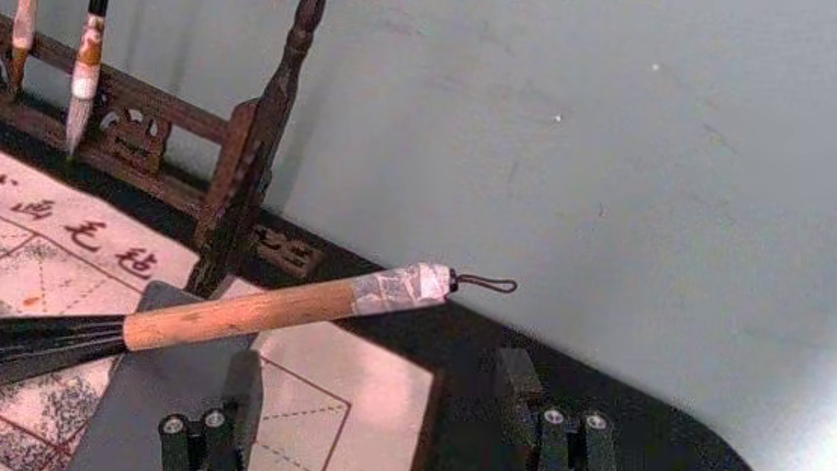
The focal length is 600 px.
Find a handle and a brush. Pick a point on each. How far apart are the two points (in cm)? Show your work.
Handle: pixel (414, 286), depth ≈ 20.0 cm
Brush: pixel (86, 73), depth ≈ 30.3 cm
Offset across the image ≈ 18.1 cm
Depth offset = 30.3 - 20.0 = 10.3 cm
Distance = √(offset across the image² + depth offset²) = √(18.1² + 10.3²) = 20.8 cm
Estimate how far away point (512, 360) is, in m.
0.157
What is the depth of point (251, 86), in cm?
43.7
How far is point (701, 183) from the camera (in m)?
0.374
